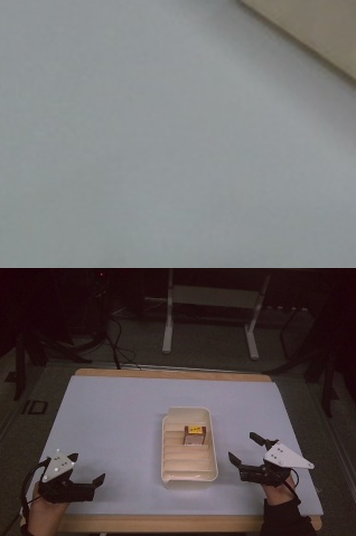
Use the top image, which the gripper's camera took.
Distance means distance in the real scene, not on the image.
> How far is it from the point at (159, 8) over to the point at (224, 112)?
10.3 cm
> Depth to the point at (91, 94), please.
27.1 cm
> camera distance: the point at (135, 10) less than the point at (1, 129)? Write 1 for yes and 0 for no.
0
> what is distance of the point at (159, 8) to the camera
33.5 cm
> Find the distance between the point at (135, 10) and the point at (1, 129).
12.8 cm
> Which of the two, the point at (52, 192) or the point at (224, 112), is further from the camera?
the point at (224, 112)
